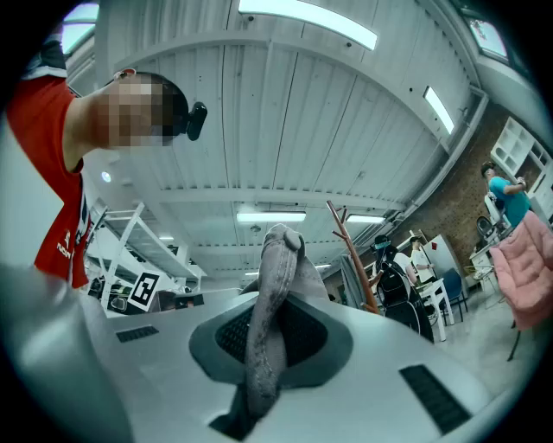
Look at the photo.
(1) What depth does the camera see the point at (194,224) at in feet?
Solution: 8.7 feet
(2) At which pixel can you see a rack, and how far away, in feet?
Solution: (352,260), 2.1 feet
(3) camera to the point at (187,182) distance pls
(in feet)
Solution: 5.9 feet
